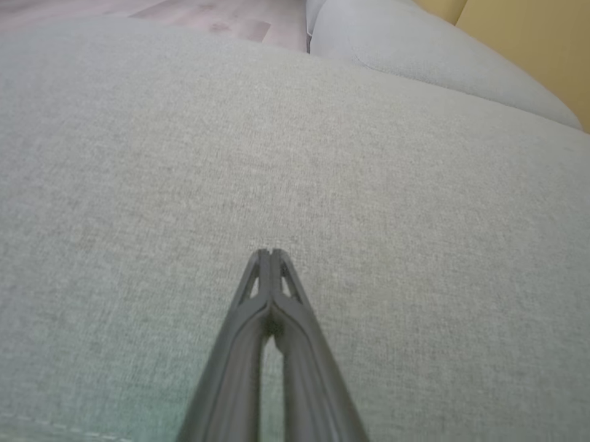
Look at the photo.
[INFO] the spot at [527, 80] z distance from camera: 73.4 cm
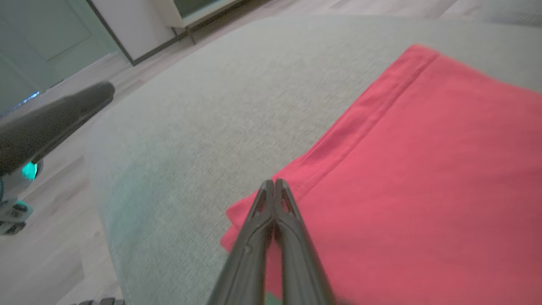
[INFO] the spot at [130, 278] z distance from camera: 16.1 cm
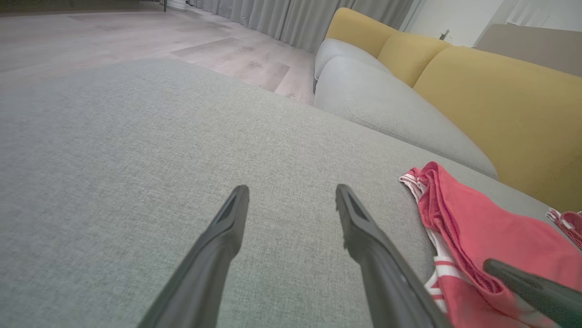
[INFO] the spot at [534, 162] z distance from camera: 62.2 cm
